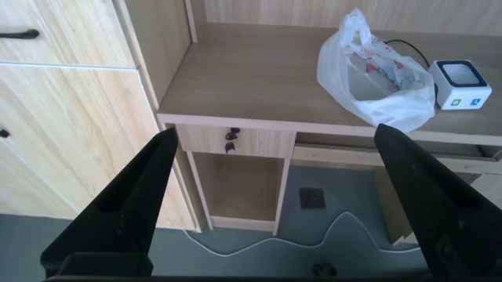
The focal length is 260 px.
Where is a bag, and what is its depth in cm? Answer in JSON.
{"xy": [375, 81], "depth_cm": 58.5}
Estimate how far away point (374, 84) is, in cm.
57.9
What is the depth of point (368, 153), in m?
0.564
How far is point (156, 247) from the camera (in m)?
0.906
